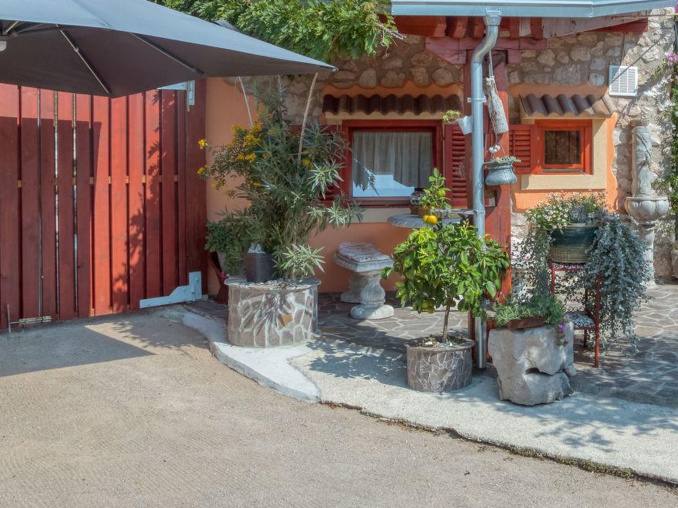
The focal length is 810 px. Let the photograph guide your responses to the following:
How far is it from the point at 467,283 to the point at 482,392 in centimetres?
77

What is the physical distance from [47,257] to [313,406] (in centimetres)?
326

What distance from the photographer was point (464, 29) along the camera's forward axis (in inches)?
266

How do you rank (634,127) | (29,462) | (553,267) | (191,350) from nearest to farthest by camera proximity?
(29,462) < (553,267) < (191,350) < (634,127)

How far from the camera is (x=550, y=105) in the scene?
9308 millimetres

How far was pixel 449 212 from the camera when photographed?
20.9 feet

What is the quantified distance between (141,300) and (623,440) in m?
5.15

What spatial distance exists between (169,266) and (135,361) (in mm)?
1785

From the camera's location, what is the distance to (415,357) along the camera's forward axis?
234 inches

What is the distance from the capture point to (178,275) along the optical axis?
869 cm

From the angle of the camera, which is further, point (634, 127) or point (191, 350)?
point (634, 127)

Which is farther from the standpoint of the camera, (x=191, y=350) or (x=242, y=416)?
(x=191, y=350)

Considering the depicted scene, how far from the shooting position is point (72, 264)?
8.05 m

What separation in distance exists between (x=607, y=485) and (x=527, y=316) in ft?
4.90

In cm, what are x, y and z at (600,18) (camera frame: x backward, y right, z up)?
(-697, 237, 215)

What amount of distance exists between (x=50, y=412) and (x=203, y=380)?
105cm

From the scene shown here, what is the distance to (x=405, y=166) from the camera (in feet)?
31.5

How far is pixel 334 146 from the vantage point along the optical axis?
25.4 feet

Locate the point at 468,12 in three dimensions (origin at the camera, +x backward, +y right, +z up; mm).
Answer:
(-6485, 1063, 1992)

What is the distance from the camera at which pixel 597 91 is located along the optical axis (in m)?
9.47

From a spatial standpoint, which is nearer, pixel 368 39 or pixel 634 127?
pixel 368 39

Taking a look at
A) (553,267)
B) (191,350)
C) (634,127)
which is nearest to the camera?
(553,267)

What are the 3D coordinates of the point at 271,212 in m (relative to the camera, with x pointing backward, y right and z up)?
(-7.69, -0.58, 0.40)
